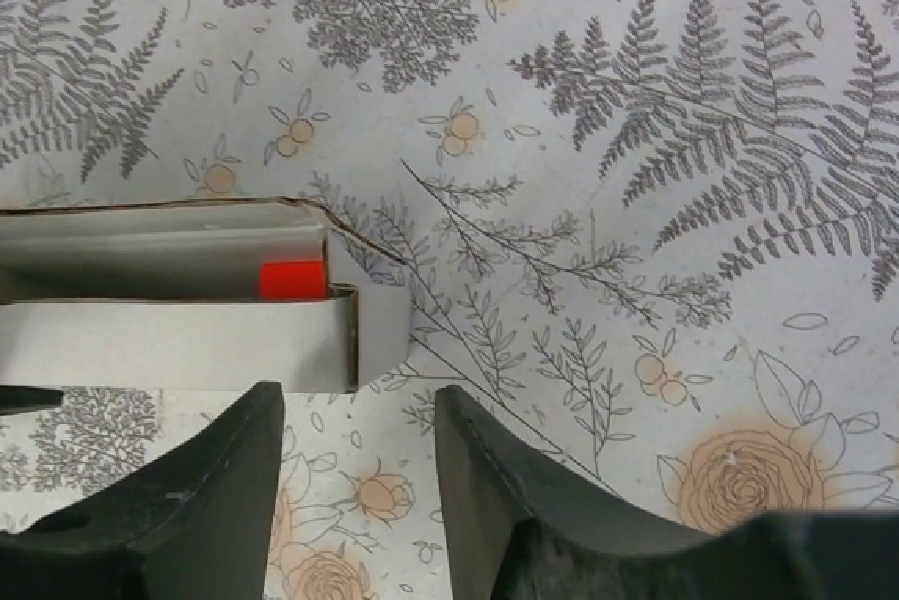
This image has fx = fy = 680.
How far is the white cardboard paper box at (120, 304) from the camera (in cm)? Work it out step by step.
True size ≈ 4.5 cm
Endpoints: (120, 206), (120, 385)
Size in pixels = 385 - 206 = 179 px
Depth = focal length × true size / size in pixels = 680 × 4.5 / 179 = 17.1 cm
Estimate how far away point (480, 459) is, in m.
0.097
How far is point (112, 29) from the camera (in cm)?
28.1
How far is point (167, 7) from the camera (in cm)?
27.6
